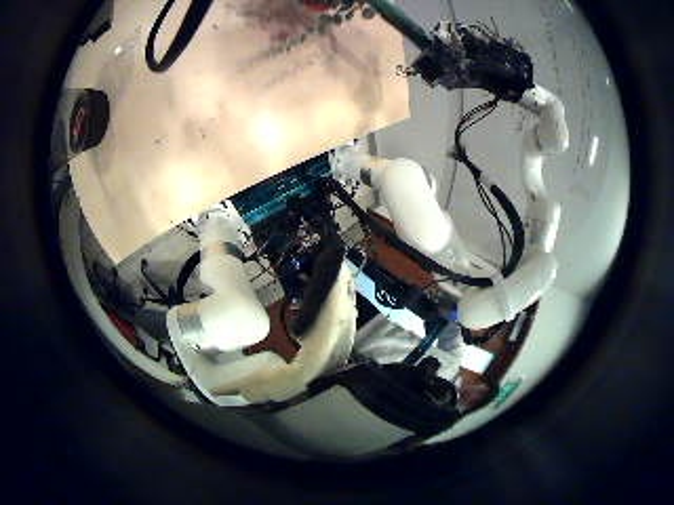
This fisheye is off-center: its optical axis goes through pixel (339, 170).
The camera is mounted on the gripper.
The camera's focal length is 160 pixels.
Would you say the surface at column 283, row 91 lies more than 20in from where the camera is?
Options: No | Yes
No
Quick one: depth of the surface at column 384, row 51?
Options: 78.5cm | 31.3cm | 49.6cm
49.6cm
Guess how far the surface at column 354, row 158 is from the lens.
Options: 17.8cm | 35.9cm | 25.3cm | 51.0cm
51.0cm
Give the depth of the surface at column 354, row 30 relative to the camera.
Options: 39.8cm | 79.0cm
39.8cm
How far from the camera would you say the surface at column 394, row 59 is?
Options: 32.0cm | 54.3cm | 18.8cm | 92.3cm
54.3cm
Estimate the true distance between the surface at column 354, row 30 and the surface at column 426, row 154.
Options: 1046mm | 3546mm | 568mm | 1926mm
1046mm
